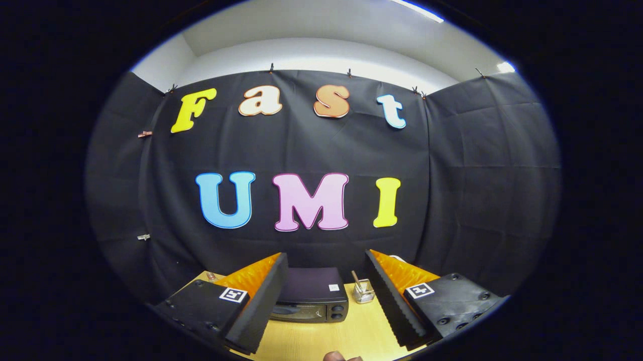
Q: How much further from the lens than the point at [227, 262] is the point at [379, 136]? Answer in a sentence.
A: From the viewpoint, the point at [379, 136] is farther than the point at [227, 262] by approximately 204 mm.
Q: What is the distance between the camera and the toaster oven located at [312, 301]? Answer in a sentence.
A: From where the picture was taken, the toaster oven located at [312, 301] is about 365 mm away.
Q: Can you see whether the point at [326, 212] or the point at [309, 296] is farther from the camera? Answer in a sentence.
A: Ranking the point at [326, 212] and the point at [309, 296] by depth, the farther comes out as the point at [326, 212].
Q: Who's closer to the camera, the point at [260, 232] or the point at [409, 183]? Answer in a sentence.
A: Comparing the point at [260, 232] and the point at [409, 183], the smaller distance from the camera belongs to the point at [260, 232].
